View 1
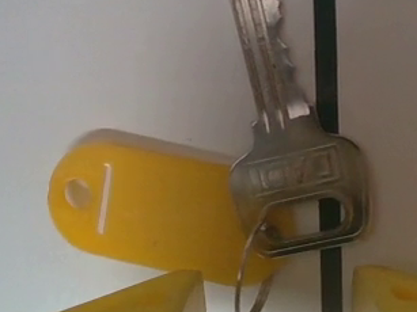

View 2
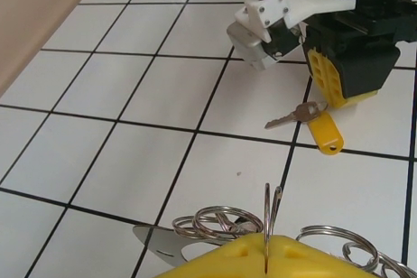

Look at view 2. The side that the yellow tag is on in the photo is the right.
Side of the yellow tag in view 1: left.
